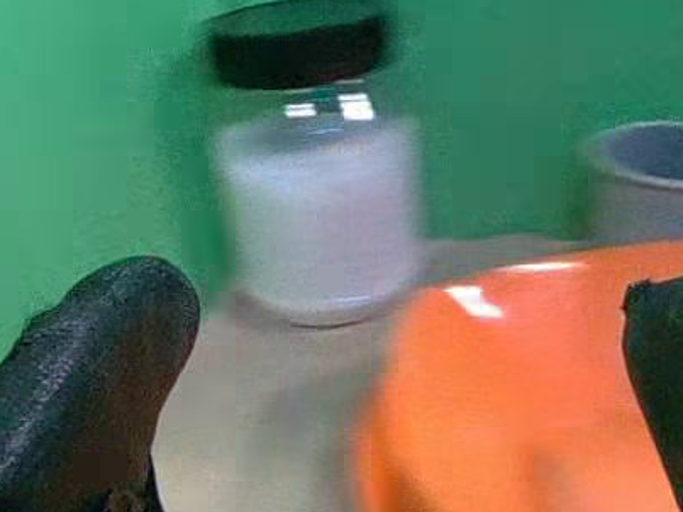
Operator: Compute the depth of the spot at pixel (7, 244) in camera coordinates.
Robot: 27.6 centimeters
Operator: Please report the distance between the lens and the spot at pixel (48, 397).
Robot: 6.5 centimeters
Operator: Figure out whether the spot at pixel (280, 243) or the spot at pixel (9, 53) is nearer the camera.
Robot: The spot at pixel (9, 53)
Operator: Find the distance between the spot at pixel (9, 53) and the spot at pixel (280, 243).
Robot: 15.5 centimeters
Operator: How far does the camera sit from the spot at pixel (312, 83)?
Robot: 32.1 centimeters
